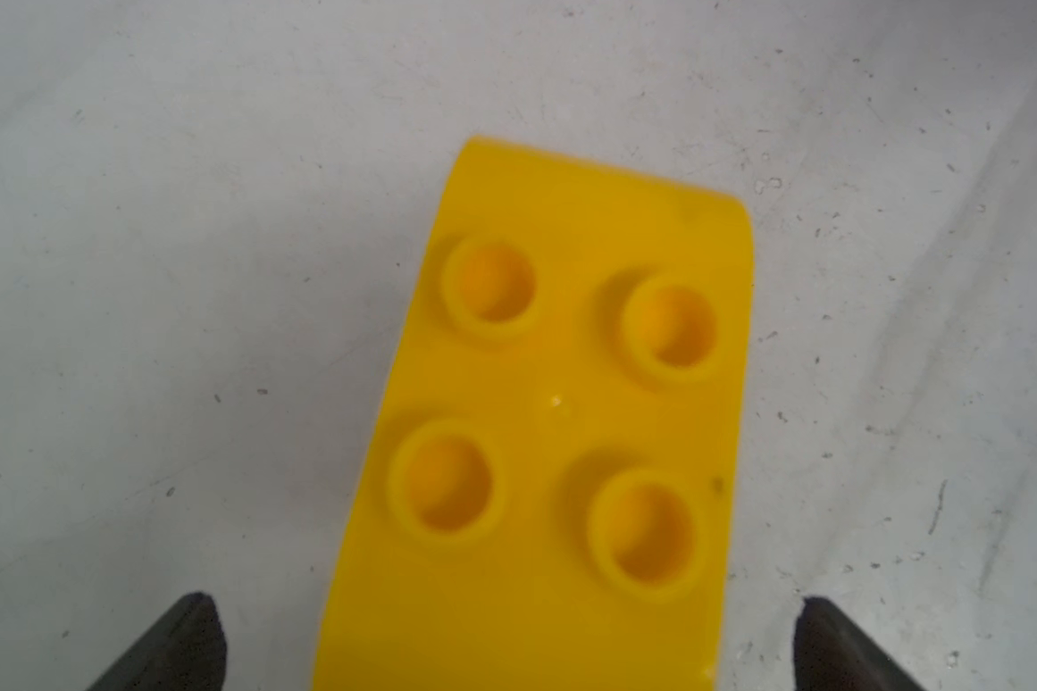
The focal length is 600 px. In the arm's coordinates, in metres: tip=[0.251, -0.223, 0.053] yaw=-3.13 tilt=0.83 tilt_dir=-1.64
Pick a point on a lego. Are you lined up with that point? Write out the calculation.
Lego: at (565, 270)
Going straight down, the gripper lands at: (499, 600)
Error right in the picture ≈ 0.002 m
Error up in the picture ≈ 0.040 m
Picture right, in the arm's axes = (cos(yaw), sin(yaw)) = (cos(-3.13), sin(-3.13)) = (-1.000, -0.012)
Picture up, in the arm's axes = (-sin(yaw), cos(yaw)) = (0.012, -1.000)
Move = error right · picture right + error up · picture up = 0.002 · (-1.000, -0.012) + 0.040 · (0.012, -1.000) = (-0.002, -0.040) m
Target = tip + move = (0.251, -0.223) + (-0.002, -0.040) = (0.249, -0.263) m
Distance to move = √((-0.002)² + (-0.040)²) = 0.040 m
Lined up (within 0.02 m)? 0.040 ≥ 0.02, so no
